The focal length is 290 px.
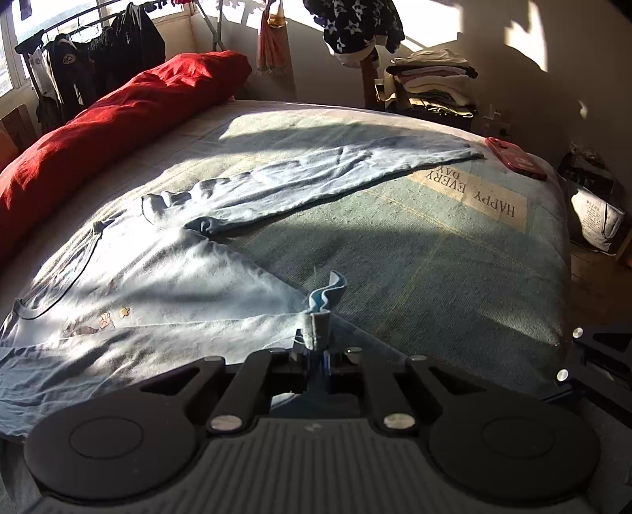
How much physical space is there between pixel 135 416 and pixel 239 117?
66.1 centimetres

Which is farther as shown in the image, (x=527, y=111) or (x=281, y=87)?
(x=281, y=87)

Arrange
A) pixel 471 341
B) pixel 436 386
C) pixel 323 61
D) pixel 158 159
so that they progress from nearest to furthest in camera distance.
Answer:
pixel 436 386 < pixel 471 341 < pixel 158 159 < pixel 323 61

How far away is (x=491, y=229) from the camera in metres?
0.27

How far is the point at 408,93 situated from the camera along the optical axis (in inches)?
34.01

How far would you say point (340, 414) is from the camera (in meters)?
0.16

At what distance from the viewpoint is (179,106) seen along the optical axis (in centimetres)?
61.0

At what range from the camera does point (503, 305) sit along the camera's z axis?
0.678 ft

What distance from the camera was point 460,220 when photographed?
27.8cm

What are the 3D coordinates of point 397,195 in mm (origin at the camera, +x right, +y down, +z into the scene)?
(95, -80, 313)

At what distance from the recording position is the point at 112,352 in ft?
0.66

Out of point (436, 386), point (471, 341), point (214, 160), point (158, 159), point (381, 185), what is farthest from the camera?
point (158, 159)

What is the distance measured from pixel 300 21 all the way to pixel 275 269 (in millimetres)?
1765

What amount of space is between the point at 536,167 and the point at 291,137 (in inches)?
16.48

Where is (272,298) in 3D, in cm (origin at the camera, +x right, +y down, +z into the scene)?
(-3.1, 2.4, 22.6)

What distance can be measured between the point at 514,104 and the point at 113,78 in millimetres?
2161

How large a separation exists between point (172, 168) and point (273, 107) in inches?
12.09

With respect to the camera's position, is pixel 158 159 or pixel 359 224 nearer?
pixel 359 224

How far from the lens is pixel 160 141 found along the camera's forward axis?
1.882 feet

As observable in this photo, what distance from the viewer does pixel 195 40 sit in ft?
6.06

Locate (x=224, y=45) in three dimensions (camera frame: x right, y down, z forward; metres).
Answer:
(-0.700, -1.760, 1.769)

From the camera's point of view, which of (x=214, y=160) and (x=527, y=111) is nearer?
(x=214, y=160)

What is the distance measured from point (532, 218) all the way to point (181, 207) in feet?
1.43
